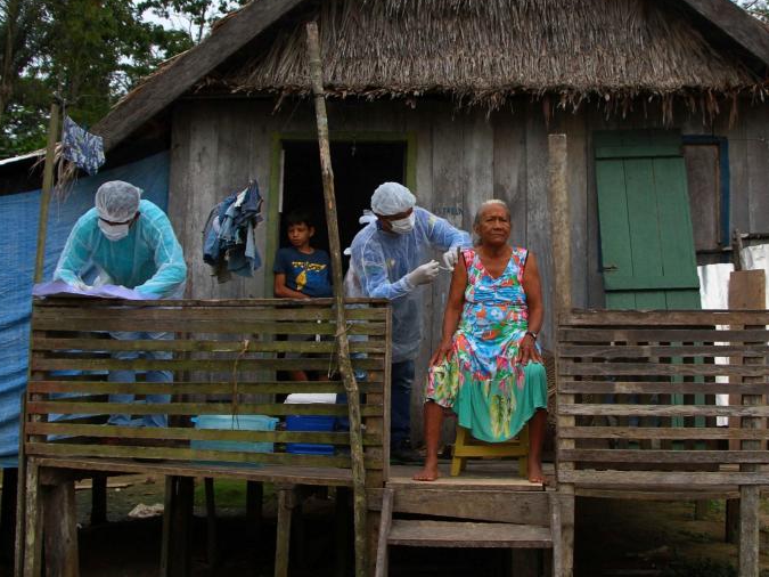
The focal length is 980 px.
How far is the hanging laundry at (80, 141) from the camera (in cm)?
609.8
